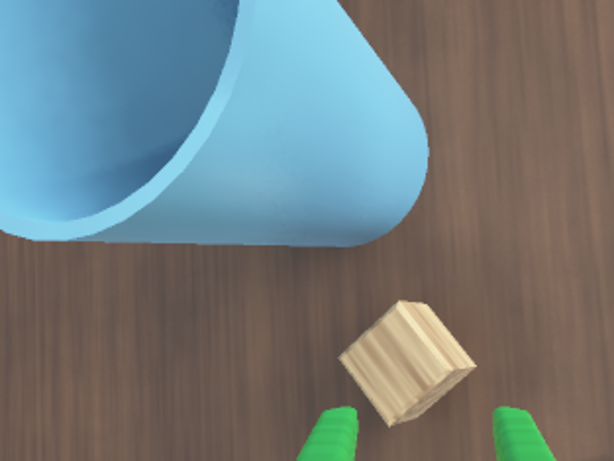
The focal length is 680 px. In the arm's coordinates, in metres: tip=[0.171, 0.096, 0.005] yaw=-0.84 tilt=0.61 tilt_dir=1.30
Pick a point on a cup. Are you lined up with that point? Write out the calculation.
Cup: pixel (132, 63)
Where the gripper would land if lowered straight down: (517, 389)
Gap right in the picture ~ -0.079 m
Gap up in the picture ~ 0.081 m
Picture right, in the arm's axes = (cos(yaw), sin(yaw)) = (cos(-0.84), sin(-0.84)) = (0.667, -0.745)
Picture up, in the arm's axes = (-sin(yaw), cos(yaw)) = (0.745, 0.667)
Move = gap right * picture right + gap up * picture up = -0.079 * (0.667, -0.745) + 0.081 * (0.745, 0.667) = (0.008, 0.113) m
Goal = tip + move = (0.171, 0.096) + (0.008, 0.113) = (0.179, 0.209) m
Distance to move = sqrt(0.008**2 + 0.113**2) = 0.113 m
Lined up (within 0.02 m)? 0.113 >= 0.02, so no
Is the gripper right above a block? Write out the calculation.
Block: pixel (407, 361)
Where the gripper would land if lowered straight down: (517, 389)
Gap right in the picture ~ -0.023 m
Gap up in the picture ~ 0.009 m
Picture right, in the arm's axes = (cos(yaw), sin(yaw)) = (cos(-0.84), sin(-0.84)) = (0.667, -0.745)
Picture up, in the arm's axes = (-sin(yaw), cos(yaw)) = (0.745, 0.667)
Move = gap right * picture right + gap up * picture up = -0.023 * (0.667, -0.745) + 0.009 * (0.745, 0.667) = (-0.009, 0.023) m
Goal = tip + move = (0.171, 0.096) + (-0.009, 0.023) = (0.162, 0.119) m
Distance to move = sqrt((-0.009)**2 + 0.023**2) = 0.025 m
Lined up (within 0.02 m)? 0.025 >= 0.02, so no
